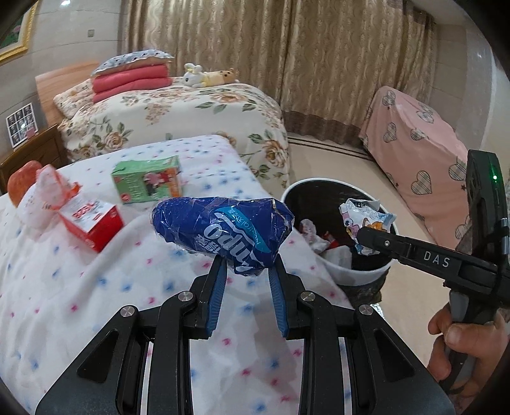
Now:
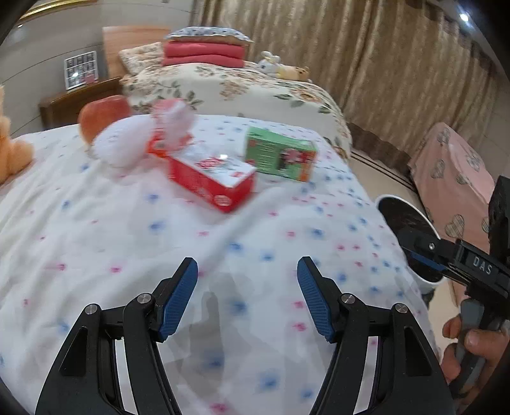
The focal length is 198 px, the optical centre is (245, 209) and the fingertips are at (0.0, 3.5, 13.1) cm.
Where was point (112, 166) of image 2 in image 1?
[33, 228]
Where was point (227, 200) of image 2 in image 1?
[91, 242]
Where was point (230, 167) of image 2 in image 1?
[96, 210]
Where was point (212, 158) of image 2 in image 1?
[87, 205]
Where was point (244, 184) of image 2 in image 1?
[102, 224]
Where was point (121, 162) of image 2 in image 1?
[37, 224]
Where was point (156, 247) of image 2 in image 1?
[55, 290]
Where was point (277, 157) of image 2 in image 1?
[143, 185]
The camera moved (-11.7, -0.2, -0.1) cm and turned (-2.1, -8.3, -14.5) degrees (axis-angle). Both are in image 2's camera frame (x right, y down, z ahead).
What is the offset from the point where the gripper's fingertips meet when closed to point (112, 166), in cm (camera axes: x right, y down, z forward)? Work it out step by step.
Match in image 1: (33, 228)
Lens distortion: too large to triangulate
Estimated depth: about 20.8 cm
Right of the camera: about -17.1 cm
Down from the camera: about -5.5 cm
Offset = (right, down, depth) - fingertips = (-17.1, -5.5, 20.8) - (0.0, 3.5, 13.1) = (-17.1, -9.0, 7.7) cm
Between the fingers? no
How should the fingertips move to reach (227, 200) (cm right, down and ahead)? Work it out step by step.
Match in image 1: (91, 242)
Lens distortion: too large to triangulate
Estimated depth: about 17.3 cm
Right of the camera = (x - centre x) * depth / focal length = (227 - 245) * 17.3 / 198 = -1.6 cm
Down from the camera = (y - centre y) * depth / focal length = (200 - 209) * 17.3 / 198 = -0.8 cm
Offset = (right, down, depth) - fingertips = (-1.6, -0.8, 17.3) - (0.0, 3.5, 13.1) = (-1.6, -4.3, 4.2) cm
Between the fingers? no
